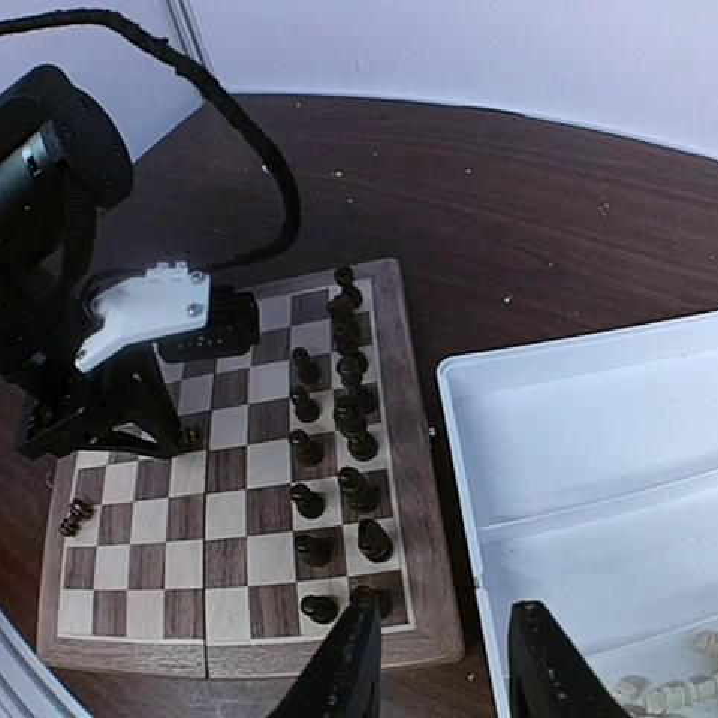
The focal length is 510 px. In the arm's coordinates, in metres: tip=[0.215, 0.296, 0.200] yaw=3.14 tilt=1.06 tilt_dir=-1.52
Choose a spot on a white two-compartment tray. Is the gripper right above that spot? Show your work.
White two-compartment tray: at (666, 477)
Spot straight below the gripper: (482, 660)
Offset right in the image ≈ 0.122 m
Offset up in the image ≈ 0.100 m
Image right, in the arm's axes = (cos(yaw), sin(yaw)) = (cos(3.14), sin(3.14)) = (-1.000, 0.002)
Image up, in the arm's axes = (-sin(yaw), cos(yaw)) = (-0.002, -1.000)
Move = offset right × image right + offset up × image up = 0.122 × (-1.000, 0.002) + 0.100 × (-0.002, -1.000) = (-0.122, -0.100) m
Target = tip + move = (0.215, 0.296) + (-0.122, -0.100) = (0.093, 0.196) m
Length of the move = √((-0.122)² + (-0.100)²) = 0.158 m
Lined up (within 0.02 m)? 0.158 ≥ 0.02, so no
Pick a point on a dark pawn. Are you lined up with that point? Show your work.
Dark pawn: at (307, 501)
Spot straight below the gripper: (482, 660)
Offset right in the image ≈ -0.090 m
Offset up in the image ≈ 0.084 m
Image right, in the arm's axes = (cos(yaw), sin(yaw)) = (cos(3.14), sin(3.14)) = (-1.000, 0.002)
Image up, in the arm's axes = (-sin(yaw), cos(yaw)) = (-0.002, -1.000)
Move = offset right × image right + offset up × image up = -0.090 × (-1.000, 0.002) + 0.084 × (-0.002, -1.000) = (0.090, -0.084) m
Target = tip + move = (0.215, 0.296) + (0.090, -0.084) = (0.305, 0.212) m
Length of the move = √(0.090² + (-0.084)²) = 0.123 m
Lined up (within 0.02 m)? 0.123 ≥ 0.02, so no
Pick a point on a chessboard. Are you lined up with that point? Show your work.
Chessboard: at (181, 579)
Spot straight below the gripper: (482, 660)
Offset right in the image ≈ -0.174 m
Offset up in the image ≈ 0.037 m
Image right, in the arm's axes = (cos(yaw), sin(yaw)) = (cos(3.14), sin(3.14)) = (-1.000, 0.002)
Image up, in the arm's axes = (-sin(yaw), cos(yaw)) = (-0.002, -1.000)
Move = offset right × image right + offset up × image up = -0.174 × (-1.000, 0.002) + 0.037 × (-0.002, -1.000) = (0.174, -0.037) m
Target = tip + move = (0.215, 0.296) + (0.174, -0.037) = (0.389, 0.259) m
Length of the move = √(0.174² + (-0.037)²) = 0.178 m
Lined up (within 0.02 m)? 0.178 ≥ 0.02, so no
